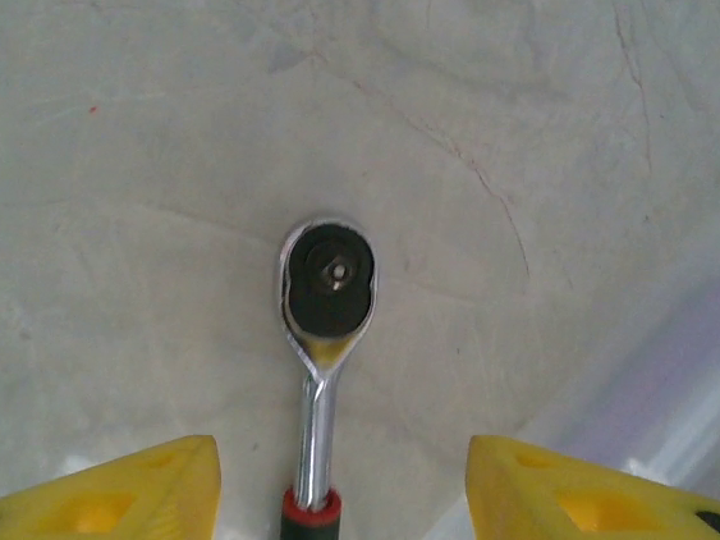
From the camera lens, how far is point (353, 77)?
5.40 inches

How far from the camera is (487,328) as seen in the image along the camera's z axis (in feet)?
0.539

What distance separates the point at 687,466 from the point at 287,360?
0.552ft

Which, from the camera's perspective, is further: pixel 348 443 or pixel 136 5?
pixel 348 443

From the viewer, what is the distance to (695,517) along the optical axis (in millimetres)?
63

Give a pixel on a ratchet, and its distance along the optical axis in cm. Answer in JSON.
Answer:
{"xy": [326, 311], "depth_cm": 13.3}

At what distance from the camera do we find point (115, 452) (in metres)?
0.139

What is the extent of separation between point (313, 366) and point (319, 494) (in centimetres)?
4.0

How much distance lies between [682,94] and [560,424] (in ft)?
0.387

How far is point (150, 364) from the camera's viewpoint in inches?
5.37

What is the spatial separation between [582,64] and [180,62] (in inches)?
4.64

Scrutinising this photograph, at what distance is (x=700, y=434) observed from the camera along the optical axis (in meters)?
0.200

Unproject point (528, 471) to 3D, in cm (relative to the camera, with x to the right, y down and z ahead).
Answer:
(2.5, 3.0, 7.5)

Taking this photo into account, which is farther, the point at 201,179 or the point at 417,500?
the point at 417,500

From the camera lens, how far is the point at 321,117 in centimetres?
13.7

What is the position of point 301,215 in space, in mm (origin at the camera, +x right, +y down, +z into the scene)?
(-17, -15, 140)

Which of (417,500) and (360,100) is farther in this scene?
(417,500)

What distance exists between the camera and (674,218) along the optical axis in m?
0.177
